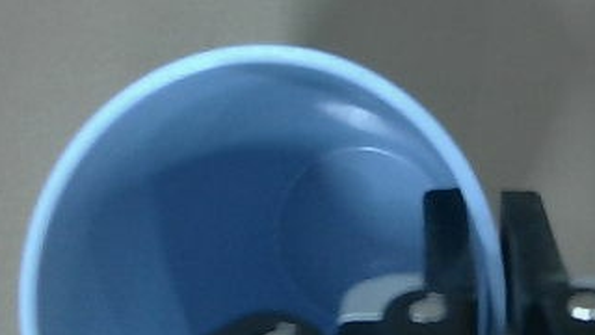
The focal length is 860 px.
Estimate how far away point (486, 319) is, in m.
0.132
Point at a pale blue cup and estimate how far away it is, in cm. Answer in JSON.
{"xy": [203, 246], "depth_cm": 19.3}
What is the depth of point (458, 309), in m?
0.109
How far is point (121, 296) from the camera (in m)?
0.168
